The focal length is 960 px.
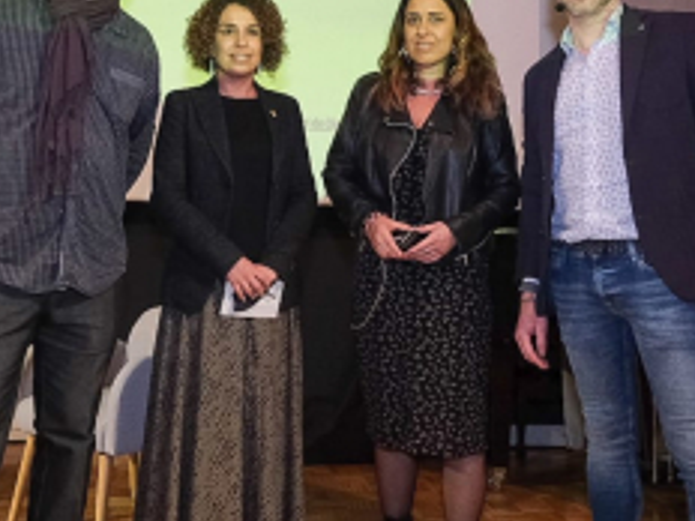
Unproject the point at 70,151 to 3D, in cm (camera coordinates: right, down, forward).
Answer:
(-58, -23, 193)

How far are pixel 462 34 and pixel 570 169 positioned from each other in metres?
0.47

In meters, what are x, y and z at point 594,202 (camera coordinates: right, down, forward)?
(0.48, -0.12, 1.97)

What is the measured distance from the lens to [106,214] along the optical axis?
2.03 m

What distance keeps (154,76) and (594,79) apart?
3.19ft

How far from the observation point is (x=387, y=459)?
7.62 feet

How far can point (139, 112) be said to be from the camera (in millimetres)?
2165

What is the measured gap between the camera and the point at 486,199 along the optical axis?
226 centimetres

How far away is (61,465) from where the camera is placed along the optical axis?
2063 mm

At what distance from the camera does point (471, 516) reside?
2270 mm

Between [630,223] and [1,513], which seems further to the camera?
[1,513]

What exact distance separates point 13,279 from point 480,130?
1.12 metres

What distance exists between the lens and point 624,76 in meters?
1.94

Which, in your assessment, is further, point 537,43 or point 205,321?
point 537,43

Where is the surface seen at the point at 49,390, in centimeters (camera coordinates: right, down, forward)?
(-66, 28, 207)

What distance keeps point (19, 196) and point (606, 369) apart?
126 centimetres

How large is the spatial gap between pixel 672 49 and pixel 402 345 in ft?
2.80

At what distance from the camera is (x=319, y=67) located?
410cm

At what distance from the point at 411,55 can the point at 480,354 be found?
28.2 inches

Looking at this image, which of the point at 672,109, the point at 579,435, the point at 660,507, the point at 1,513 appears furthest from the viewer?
the point at 579,435

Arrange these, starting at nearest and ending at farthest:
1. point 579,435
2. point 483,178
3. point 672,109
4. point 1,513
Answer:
1. point 672,109
2. point 483,178
3. point 1,513
4. point 579,435

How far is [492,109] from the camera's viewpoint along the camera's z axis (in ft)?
7.48

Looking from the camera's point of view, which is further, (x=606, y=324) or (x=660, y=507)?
(x=660, y=507)
